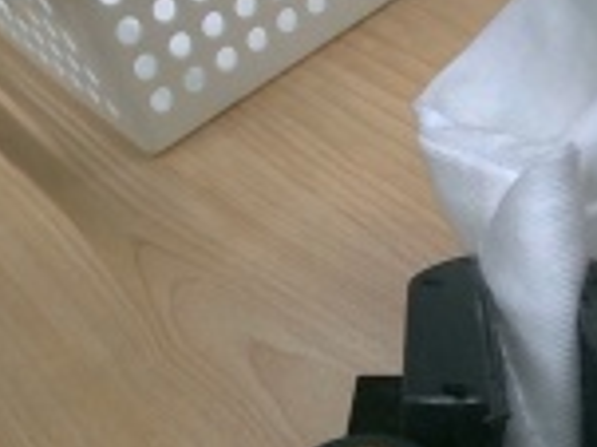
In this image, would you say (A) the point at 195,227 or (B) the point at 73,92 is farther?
(B) the point at 73,92

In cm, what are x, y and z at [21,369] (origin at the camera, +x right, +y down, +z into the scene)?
(-8.7, 4.8, 29.1)

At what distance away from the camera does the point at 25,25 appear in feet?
1.195

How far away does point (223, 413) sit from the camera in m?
0.256

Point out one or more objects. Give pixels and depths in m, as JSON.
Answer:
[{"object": "cloth", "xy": [539, 373], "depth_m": 0.086}]

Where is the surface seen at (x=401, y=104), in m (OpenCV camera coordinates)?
(0.041, -0.045, 0.332)

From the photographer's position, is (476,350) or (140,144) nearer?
(476,350)

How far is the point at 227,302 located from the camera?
0.286 metres

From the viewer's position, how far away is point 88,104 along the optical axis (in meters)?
0.370

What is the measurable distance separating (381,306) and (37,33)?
7.20 inches

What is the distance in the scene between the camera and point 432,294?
3.78 inches

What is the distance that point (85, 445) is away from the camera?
0.862 feet

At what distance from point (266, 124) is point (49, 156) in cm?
9.1

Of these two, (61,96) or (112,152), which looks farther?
(61,96)

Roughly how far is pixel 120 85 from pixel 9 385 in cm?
11.0

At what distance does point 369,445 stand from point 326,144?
260mm

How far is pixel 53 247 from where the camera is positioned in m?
0.329

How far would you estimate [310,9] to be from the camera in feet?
1.161
